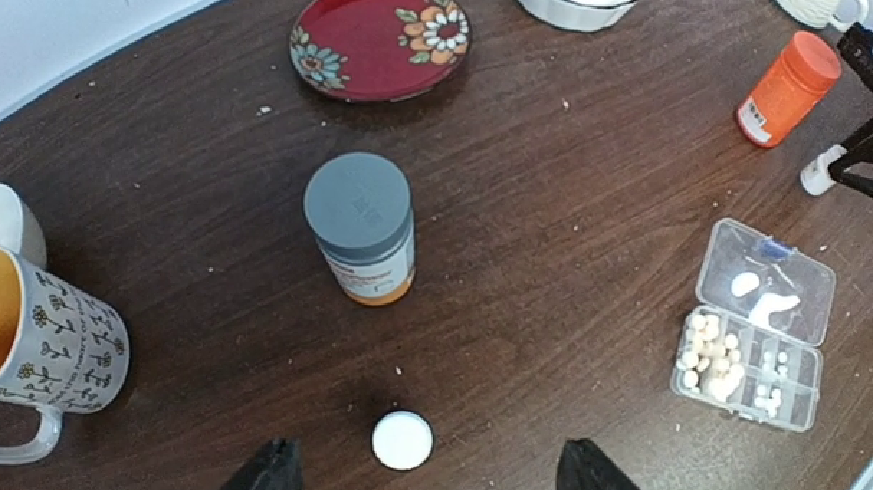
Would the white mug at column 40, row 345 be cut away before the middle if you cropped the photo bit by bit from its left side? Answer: yes
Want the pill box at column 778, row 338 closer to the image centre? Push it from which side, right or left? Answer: right
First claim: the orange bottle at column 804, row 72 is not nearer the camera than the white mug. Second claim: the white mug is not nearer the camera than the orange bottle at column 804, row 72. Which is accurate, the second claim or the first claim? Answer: the first claim
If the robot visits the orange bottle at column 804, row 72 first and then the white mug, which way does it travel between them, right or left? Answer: left
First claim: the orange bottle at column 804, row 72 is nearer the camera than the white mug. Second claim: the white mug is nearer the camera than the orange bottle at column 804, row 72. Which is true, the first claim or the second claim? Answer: the second claim
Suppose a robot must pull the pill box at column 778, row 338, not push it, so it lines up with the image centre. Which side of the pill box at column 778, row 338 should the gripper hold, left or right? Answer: left
